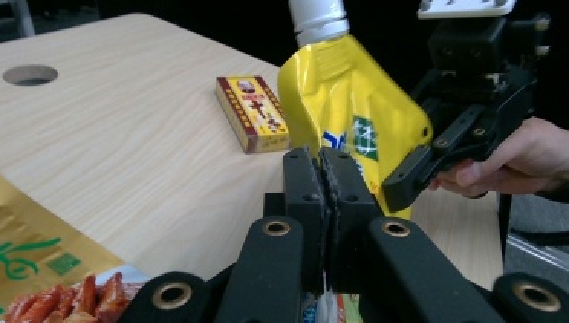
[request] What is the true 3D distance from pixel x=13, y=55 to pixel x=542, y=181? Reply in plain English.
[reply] The distance separating pixel x=13, y=55 and pixel x=542, y=181 is roughly 55.6 centimeters.
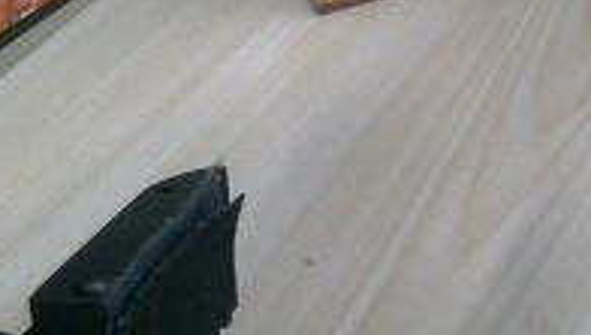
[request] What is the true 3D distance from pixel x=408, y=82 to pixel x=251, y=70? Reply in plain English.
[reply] The distance separating pixel x=408, y=82 and pixel x=251, y=70 is roughly 4.1 centimeters.
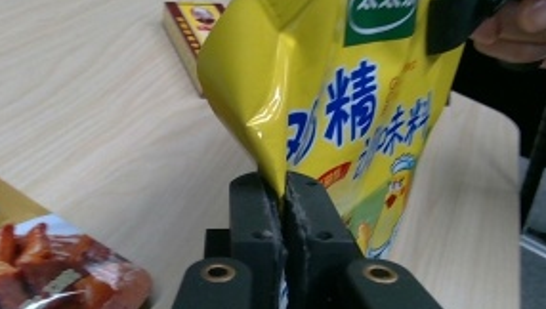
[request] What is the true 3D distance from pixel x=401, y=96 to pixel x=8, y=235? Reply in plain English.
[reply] The distance separating pixel x=401, y=96 and pixel x=8, y=235 is roughly 19.2 centimeters.
